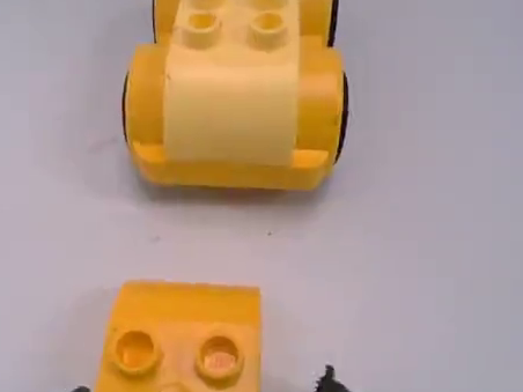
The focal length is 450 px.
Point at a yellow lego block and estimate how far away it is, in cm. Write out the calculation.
Position in the image: (235, 101)
Opposite edges: (127, 76), (344, 76)
Size in the image = 344 - 127 = 217 px
True size ~ 5.4 cm
Distance = focal length * true size / size in the image = 450 * 5.4 / 217 = 11.2 cm
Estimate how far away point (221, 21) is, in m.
0.113
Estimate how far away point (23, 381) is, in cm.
10.9
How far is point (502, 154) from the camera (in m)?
0.139
